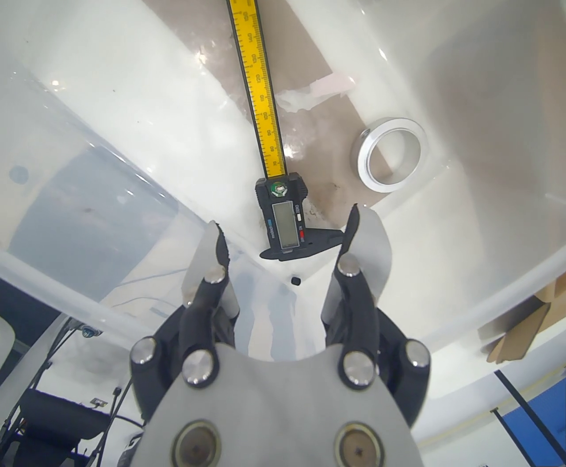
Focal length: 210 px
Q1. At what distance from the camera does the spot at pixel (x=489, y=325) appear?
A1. ~27.9 centimeters

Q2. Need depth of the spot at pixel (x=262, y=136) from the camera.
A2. ~13.5 centimeters

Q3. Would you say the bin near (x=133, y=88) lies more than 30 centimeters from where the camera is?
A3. No

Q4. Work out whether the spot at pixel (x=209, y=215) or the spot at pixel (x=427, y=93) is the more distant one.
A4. The spot at pixel (x=209, y=215)

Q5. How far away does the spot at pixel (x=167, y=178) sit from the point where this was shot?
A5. ~15.3 centimeters

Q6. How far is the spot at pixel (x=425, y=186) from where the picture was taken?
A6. ~16.8 centimeters

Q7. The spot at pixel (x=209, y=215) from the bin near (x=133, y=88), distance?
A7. ~9.6 centimeters

